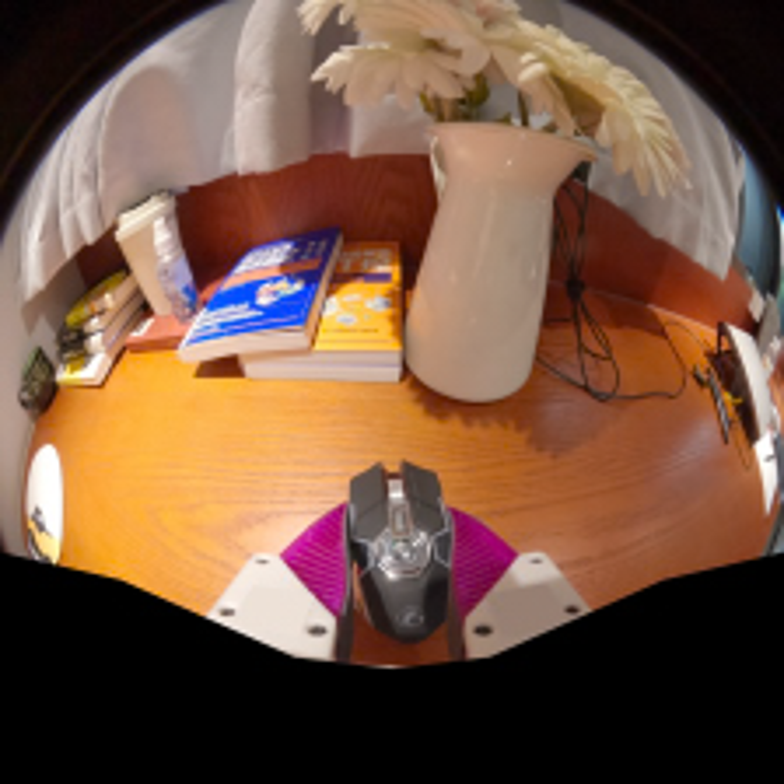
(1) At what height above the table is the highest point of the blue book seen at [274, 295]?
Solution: Its top is 6.4 centimeters up.
